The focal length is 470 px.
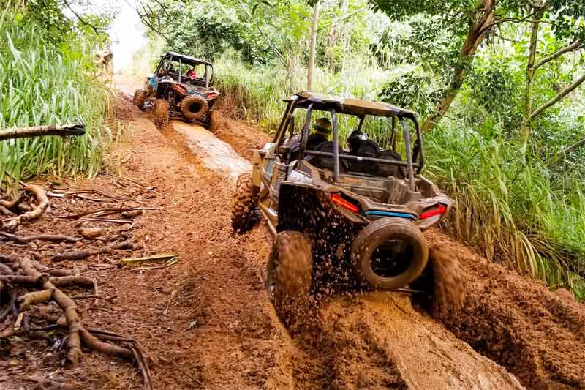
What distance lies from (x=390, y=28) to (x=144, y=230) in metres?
7.90

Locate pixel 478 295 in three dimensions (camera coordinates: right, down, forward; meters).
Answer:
(1.55, 0.83, 3.93)

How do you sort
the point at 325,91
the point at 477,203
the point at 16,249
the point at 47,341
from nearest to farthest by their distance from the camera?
the point at 47,341, the point at 16,249, the point at 477,203, the point at 325,91

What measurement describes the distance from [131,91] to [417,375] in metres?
17.2

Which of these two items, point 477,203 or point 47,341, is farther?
point 477,203

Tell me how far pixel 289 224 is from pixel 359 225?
0.61m

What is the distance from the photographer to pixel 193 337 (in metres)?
2.99

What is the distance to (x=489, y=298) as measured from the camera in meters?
3.87

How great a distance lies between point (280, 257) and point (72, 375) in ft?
4.83

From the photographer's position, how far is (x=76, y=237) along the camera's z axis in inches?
175

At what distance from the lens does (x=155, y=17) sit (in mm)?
4348

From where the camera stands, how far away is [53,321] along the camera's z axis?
109 inches

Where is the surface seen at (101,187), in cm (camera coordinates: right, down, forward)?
(-237, -9, 585)

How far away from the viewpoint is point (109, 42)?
946 cm

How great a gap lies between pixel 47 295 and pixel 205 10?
15.1 meters

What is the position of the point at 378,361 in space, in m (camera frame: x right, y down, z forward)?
(0.53, 1.02, 2.88)

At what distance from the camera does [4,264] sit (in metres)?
3.23

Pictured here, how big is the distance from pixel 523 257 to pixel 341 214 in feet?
9.13

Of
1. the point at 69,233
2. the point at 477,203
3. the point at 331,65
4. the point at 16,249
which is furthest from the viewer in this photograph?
the point at 331,65

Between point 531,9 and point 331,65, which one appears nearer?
point 531,9

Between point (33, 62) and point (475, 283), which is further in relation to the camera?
point (33, 62)

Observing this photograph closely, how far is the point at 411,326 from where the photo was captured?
11.1ft

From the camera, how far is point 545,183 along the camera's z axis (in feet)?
19.1
